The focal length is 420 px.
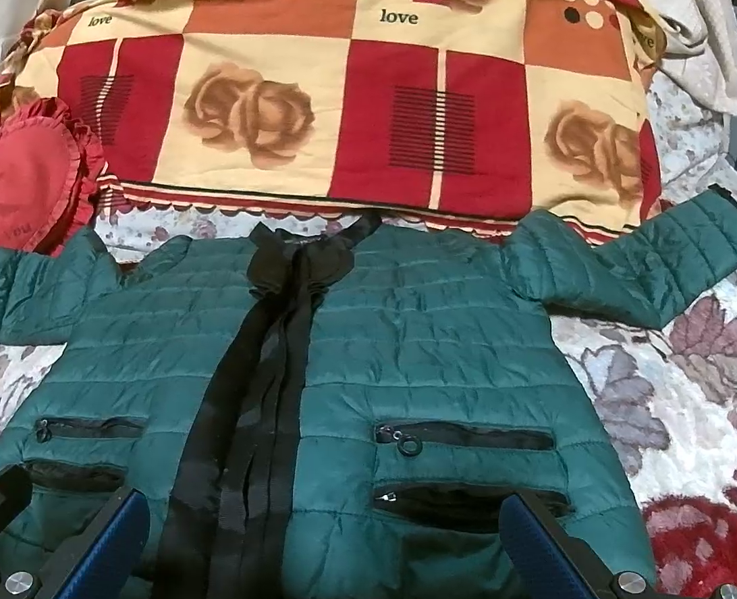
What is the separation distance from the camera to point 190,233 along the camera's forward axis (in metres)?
0.566

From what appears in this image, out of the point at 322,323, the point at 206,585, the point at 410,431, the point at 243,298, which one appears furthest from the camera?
the point at 243,298

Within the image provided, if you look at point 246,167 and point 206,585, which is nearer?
point 206,585

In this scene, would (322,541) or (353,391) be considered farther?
(353,391)

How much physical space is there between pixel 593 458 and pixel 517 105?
0.521 meters

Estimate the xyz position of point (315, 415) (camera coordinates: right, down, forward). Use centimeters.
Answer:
(-3.1, 6.9, 24.1)

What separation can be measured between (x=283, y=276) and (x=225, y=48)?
409 millimetres

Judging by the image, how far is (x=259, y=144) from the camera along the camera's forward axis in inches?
21.93

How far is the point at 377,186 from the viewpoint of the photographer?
55.2 centimetres

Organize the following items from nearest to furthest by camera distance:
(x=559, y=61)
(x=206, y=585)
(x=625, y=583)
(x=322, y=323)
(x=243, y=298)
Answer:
(x=625, y=583), (x=206, y=585), (x=322, y=323), (x=243, y=298), (x=559, y=61)

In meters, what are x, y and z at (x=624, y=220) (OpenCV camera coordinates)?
(0.370, -0.129, 0.516)

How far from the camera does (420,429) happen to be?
0.773 ft

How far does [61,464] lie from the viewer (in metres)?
0.211

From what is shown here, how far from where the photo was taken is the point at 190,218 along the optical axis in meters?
0.561

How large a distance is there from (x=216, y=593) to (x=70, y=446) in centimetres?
15.8

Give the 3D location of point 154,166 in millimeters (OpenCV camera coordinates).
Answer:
(-313, -215, 552)

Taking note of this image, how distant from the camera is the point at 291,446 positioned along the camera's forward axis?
8.72 inches

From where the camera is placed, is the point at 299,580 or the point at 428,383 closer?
the point at 299,580

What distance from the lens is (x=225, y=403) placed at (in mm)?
245

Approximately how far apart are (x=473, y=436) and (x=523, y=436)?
0.107 feet

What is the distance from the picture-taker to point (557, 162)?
0.543 meters

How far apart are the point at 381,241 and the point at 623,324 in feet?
0.981

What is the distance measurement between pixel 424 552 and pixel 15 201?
2.319 ft
